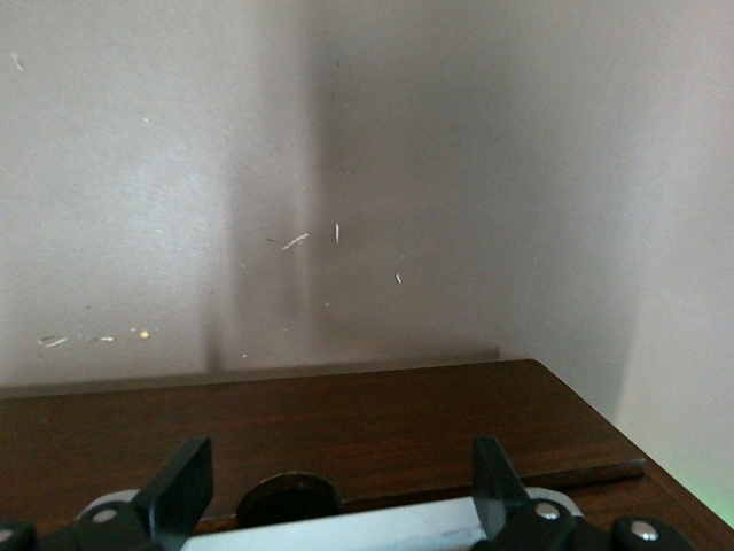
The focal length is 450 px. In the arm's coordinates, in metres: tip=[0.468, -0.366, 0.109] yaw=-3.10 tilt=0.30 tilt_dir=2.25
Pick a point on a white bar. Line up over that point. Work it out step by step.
White bar: at (379, 529)
Where the gripper would land: (342, 448)
Error right in the picture: about 0.006 m
Error up in the picture: about 0.000 m
Picture right, in the arm's axes = (cos(yaw), sin(yaw)) = (cos(-3.10), sin(-3.10)) = (-0.999, -0.042)
Picture up, in the arm's axes = (-sin(yaw), cos(yaw)) = (0.042, -0.999)
Move = error right * picture right + error up * picture up = 0.006 * (-0.999, -0.042) + 0.000 * (0.042, -0.999) = (-0.006, 0.000) m
Target = tip + move = (0.468, -0.366) + (-0.006, 0.000) = (0.462, -0.366) m
Distance to move = sqrt((-0.006)^2 + 0.000^2) = 0.006 m
Lined up to begin with (within 0.02 m)? 0.006 < 0.02, so yes
